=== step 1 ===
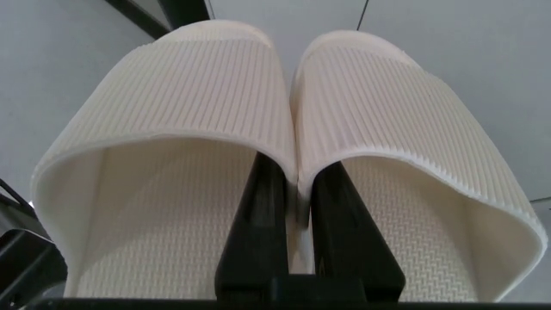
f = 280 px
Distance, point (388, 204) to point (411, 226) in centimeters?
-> 1.6 centimetres
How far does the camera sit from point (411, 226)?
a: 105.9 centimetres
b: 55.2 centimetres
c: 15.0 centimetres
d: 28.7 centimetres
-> c: 15.0 centimetres
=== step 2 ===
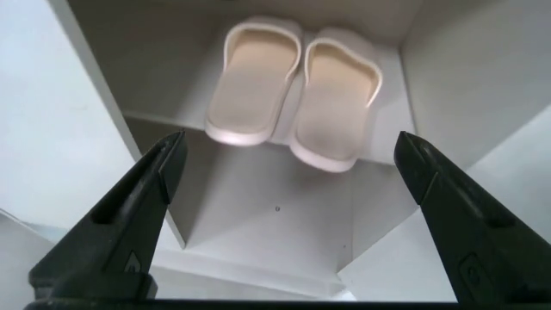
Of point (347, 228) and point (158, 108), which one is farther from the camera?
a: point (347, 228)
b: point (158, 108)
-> a: point (347, 228)
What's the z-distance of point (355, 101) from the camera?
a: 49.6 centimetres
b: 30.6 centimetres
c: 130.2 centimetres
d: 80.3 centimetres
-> b: 30.6 centimetres
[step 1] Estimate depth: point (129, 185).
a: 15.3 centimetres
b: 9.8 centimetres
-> a: 15.3 centimetres
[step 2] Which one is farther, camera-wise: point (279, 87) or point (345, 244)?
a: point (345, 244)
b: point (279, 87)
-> a: point (345, 244)
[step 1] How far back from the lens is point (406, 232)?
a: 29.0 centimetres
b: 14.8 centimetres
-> b: 14.8 centimetres
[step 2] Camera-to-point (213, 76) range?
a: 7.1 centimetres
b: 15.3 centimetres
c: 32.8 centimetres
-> c: 32.8 centimetres
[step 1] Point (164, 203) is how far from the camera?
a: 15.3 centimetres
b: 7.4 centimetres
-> a: 15.3 centimetres
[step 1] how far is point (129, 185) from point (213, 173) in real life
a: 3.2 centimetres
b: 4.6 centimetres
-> b: 4.6 centimetres
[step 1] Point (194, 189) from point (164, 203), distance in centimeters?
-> 1.7 centimetres
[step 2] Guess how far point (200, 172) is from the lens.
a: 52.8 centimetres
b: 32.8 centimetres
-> a: 52.8 centimetres
